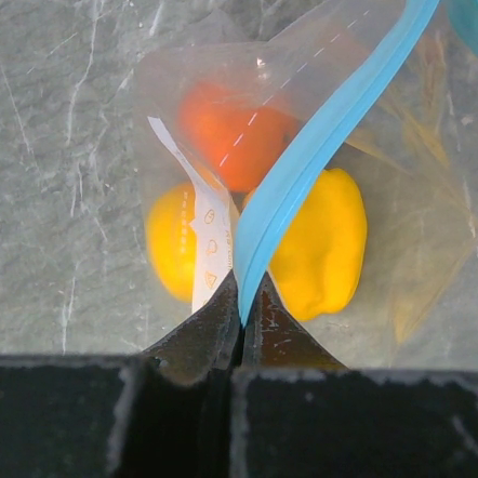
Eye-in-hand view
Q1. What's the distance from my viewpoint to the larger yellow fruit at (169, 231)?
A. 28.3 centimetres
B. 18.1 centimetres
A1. A

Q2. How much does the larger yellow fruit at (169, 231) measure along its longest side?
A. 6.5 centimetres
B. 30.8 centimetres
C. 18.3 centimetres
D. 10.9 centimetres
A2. A

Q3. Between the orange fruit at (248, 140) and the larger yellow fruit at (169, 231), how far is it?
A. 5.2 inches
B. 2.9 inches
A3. B

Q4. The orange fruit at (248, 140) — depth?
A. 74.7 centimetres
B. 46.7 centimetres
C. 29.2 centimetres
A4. C

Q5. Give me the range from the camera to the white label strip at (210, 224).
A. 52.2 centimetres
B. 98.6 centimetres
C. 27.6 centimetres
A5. C

